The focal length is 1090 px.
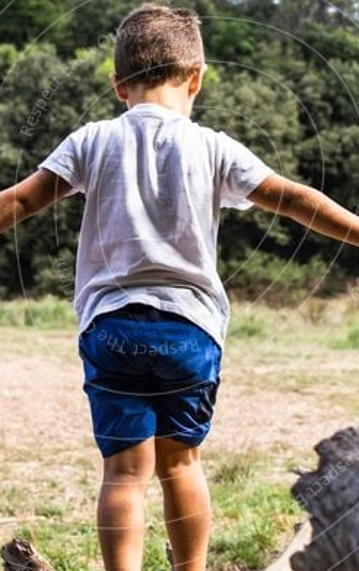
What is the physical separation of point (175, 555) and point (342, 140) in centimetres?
600

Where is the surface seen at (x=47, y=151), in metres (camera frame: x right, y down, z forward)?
(-1.59, -1.62, 13.12)

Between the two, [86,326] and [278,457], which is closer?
[86,326]

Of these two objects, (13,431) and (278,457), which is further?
(13,431)

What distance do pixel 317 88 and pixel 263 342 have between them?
7.84 feet

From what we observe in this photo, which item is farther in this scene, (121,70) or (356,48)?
(356,48)

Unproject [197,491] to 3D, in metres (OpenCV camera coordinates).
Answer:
(0.04, 0.48, 2.59)

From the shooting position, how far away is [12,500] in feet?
17.1

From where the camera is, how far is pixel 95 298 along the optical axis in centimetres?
249

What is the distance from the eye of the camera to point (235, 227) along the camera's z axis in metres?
12.4

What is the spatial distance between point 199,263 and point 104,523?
0.62 meters

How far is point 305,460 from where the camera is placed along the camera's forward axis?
5.93 metres

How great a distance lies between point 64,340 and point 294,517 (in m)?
8.04

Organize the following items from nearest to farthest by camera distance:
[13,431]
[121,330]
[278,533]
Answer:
[121,330] < [278,533] < [13,431]

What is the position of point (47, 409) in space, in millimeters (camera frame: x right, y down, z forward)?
(-974, 913, 8110)

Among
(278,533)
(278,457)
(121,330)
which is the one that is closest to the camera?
(121,330)

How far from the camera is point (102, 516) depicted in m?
2.47

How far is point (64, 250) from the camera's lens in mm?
11570

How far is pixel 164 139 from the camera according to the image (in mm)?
2561

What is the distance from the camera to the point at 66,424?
7.56m

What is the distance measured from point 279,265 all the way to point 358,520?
7.01 metres

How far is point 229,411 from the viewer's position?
739 cm

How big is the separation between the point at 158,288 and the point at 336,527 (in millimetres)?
930
